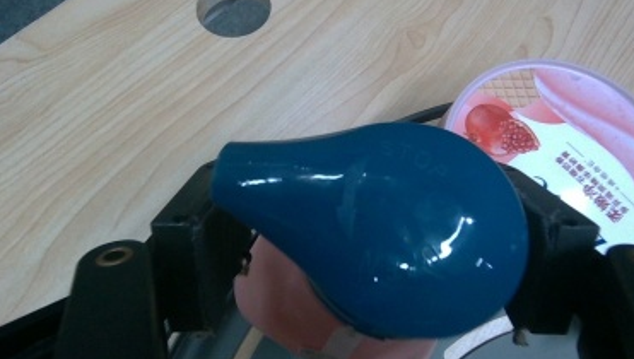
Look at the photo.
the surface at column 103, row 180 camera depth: 0.21 metres.
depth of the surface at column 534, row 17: 0.26 metres.
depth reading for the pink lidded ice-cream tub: 0.14 metres.
